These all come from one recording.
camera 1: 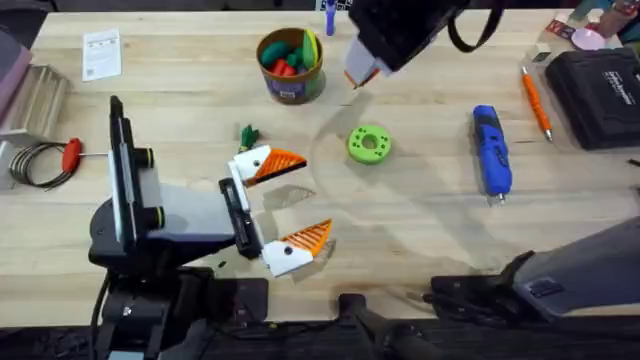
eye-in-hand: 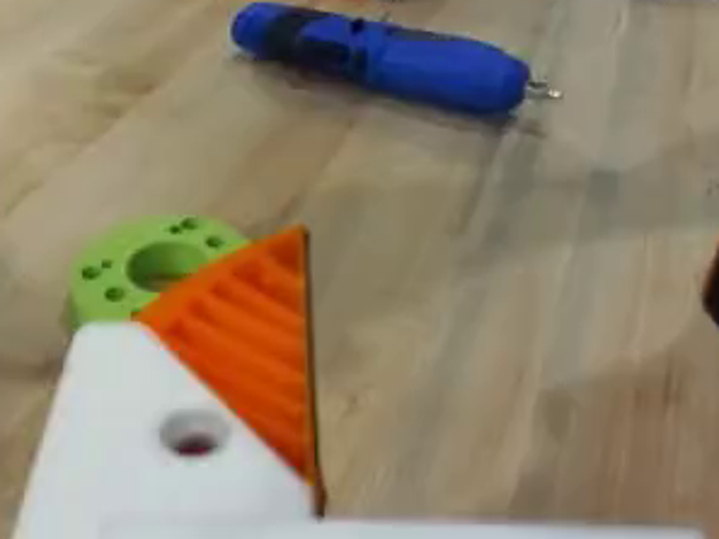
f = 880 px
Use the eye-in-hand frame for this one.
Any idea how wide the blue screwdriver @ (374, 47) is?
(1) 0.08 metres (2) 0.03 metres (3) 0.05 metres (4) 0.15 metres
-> (3)
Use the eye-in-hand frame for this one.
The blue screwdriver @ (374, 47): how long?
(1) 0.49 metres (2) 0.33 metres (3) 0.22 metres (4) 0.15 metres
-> (3)
